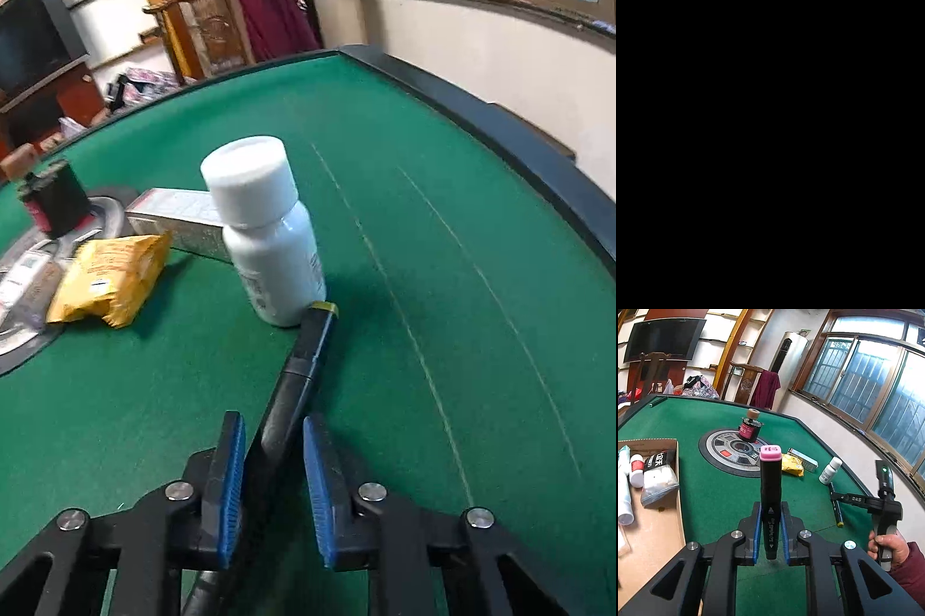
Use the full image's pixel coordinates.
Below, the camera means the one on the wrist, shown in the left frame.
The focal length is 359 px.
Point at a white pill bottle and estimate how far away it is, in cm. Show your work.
Pixel: (270, 230)
Edges: (225, 246), (310, 218)
Span in the image = sqrt((310 - 225)^2 + (246 - 218)^2) = 89 px
Actual span ≈ 3.7 cm
Depth = focal length * actual span / span in the image = 359 * 3.7 / 89 = 14.9 cm
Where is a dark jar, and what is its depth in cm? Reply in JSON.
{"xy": [54, 201], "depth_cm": 27.6}
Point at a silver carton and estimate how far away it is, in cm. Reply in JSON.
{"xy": [176, 219], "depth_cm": 20.8}
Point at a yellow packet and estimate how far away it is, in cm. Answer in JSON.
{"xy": [113, 277], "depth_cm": 19.2}
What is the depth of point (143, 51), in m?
1.570
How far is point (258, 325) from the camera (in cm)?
18.0
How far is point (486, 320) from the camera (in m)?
0.148
